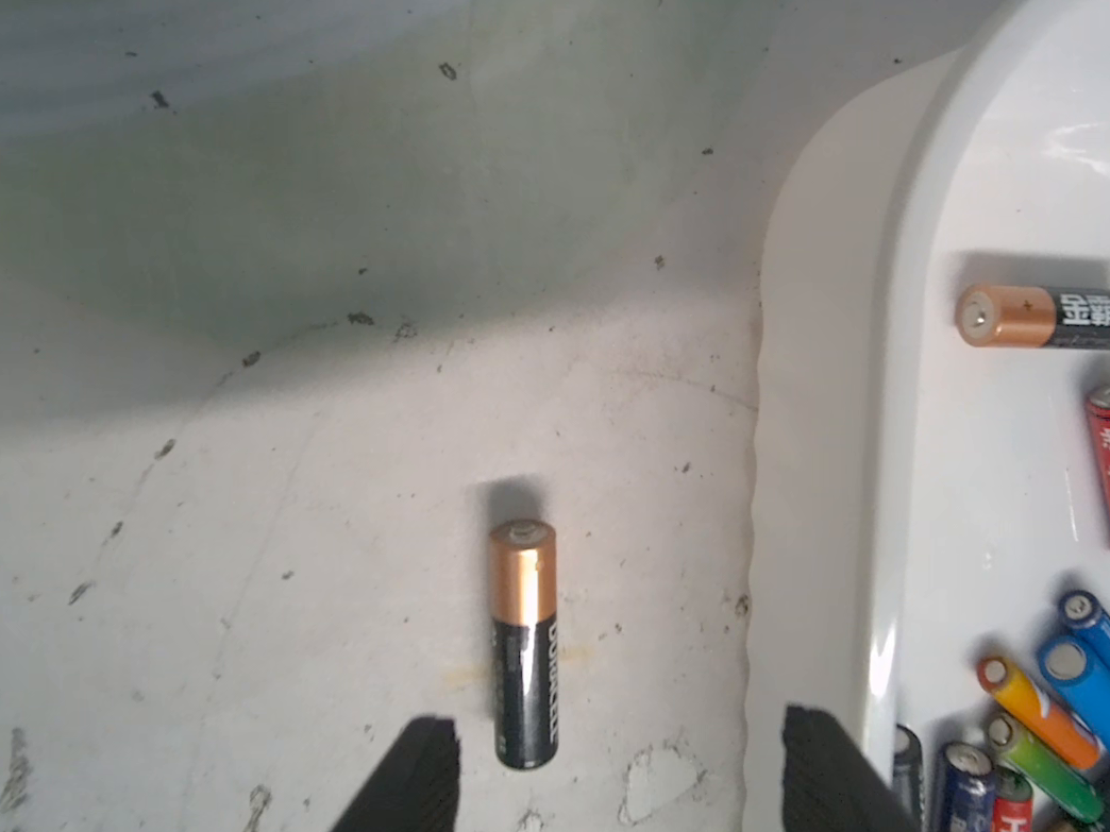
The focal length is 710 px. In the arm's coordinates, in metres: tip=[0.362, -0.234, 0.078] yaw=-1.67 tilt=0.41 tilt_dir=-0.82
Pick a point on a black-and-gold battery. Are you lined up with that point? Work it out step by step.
Black-and-gold battery: at (526, 648)
Going straight down, the gripper lands at: (544, 531)
Gap right in the image ≈ -0.005 m
Gap up in the image ≈ -0.023 m
Image right, in the arm's axes = (cos(yaw), sin(yaw)) = (cos(-1.67), sin(-1.67)) = (-0.099, -0.995)
Image up, in the arm's axes = (-sin(yaw), cos(yaw)) = (0.995, -0.099)
Move = gap right × image right + gap up × image up = -0.005 × (-0.099, -0.995) + (-0.023) × (0.995, -0.099) = (-0.022, 0.007) m
New position = tip + move = (0.362, -0.234) + (-0.022, 0.007) = (0.340, -0.227) m
Length of the move = √((-0.022)² + 0.007²) = 0.023 m
Lined up (within 0.02 m)? 0.023 ≥ 0.02, so no
